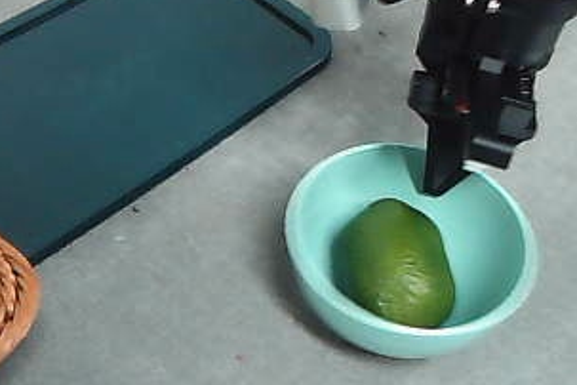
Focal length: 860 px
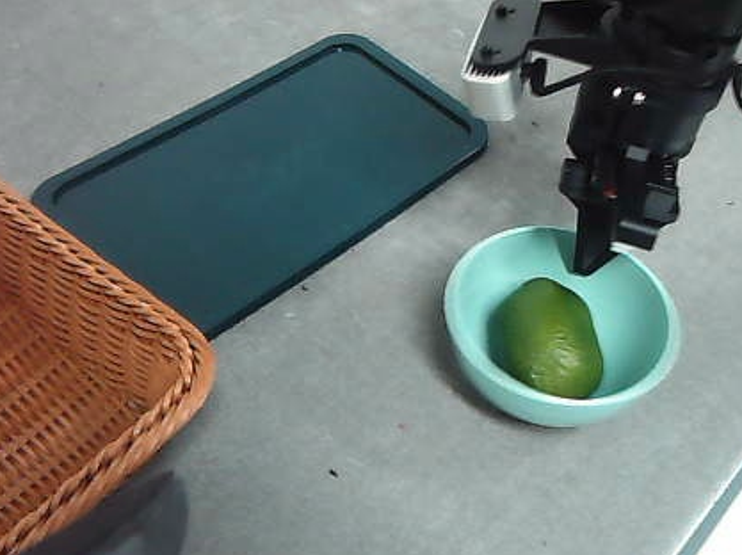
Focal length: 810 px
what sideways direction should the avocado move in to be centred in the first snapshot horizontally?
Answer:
left
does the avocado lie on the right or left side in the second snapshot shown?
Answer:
right
